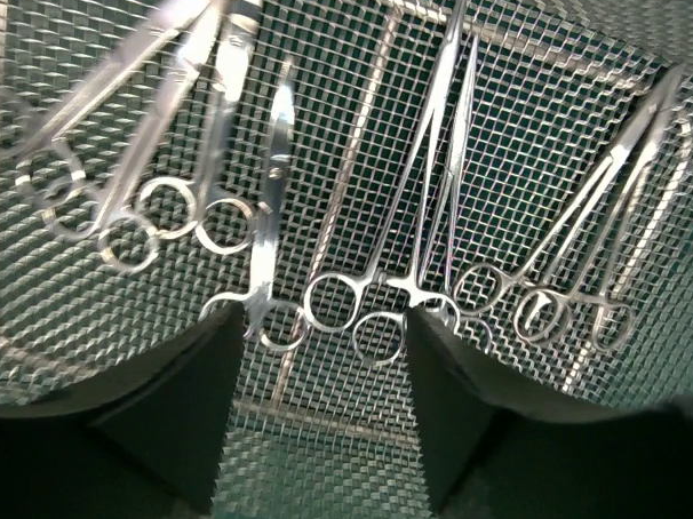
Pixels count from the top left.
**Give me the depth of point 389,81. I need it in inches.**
About 7.6 in.

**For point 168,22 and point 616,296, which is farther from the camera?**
Point 616,296.

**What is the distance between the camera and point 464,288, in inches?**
About 9.0 in.

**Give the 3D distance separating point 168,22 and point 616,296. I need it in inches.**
About 9.8 in.

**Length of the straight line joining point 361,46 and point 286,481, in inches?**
About 8.5 in.

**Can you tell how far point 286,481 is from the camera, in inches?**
About 9.3 in.

